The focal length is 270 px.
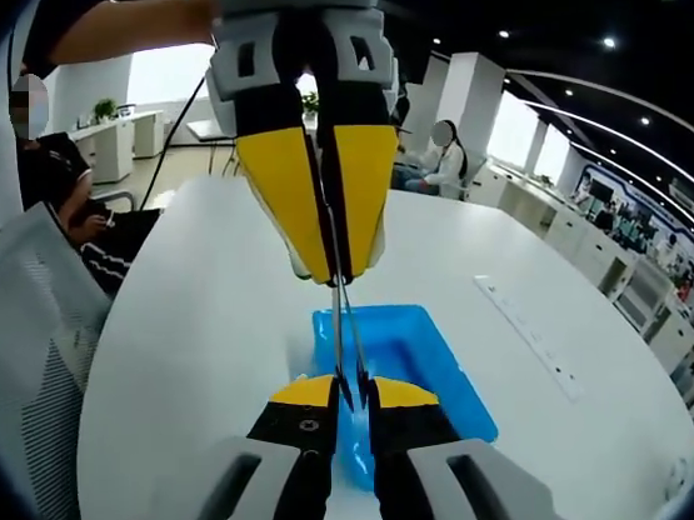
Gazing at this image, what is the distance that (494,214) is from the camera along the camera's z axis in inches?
35.51

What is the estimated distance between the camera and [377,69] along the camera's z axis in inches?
3.21

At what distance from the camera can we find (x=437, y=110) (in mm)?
4021

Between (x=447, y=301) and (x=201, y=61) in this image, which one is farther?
(x=201, y=61)

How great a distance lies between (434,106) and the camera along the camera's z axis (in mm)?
3995

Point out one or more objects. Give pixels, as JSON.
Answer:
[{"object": "tweezers", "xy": [340, 330]}]

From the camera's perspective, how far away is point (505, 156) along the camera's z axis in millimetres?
4350

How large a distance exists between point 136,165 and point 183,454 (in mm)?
4031

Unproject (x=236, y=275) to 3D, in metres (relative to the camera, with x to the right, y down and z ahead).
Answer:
(-0.147, 0.021, 0.333)

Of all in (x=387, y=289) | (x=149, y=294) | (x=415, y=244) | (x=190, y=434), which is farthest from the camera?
(x=415, y=244)

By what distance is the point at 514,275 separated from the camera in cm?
50.6

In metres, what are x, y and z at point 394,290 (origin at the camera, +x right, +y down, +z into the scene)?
(0.069, 0.045, 0.381)

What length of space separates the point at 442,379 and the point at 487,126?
4.660m

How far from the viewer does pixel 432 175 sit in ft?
6.743

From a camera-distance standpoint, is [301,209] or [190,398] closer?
[301,209]

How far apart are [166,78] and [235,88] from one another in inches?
189.03

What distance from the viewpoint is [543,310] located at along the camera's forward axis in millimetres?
412

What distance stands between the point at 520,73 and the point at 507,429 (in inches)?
199.03
